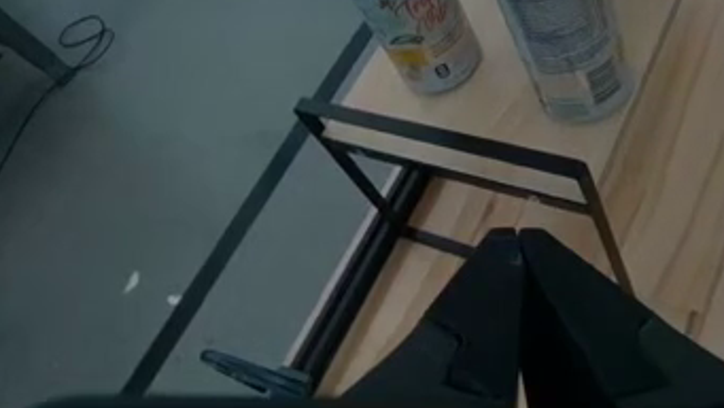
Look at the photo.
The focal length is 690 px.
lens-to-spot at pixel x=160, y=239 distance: 198cm
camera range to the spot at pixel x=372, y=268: 57cm
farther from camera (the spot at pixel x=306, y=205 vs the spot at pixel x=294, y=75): The spot at pixel x=294, y=75
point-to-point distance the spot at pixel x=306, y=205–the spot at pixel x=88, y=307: 66cm
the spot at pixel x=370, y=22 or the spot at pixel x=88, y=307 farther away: The spot at pixel x=88, y=307
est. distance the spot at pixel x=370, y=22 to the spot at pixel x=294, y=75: 173cm
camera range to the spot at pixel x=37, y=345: 197cm
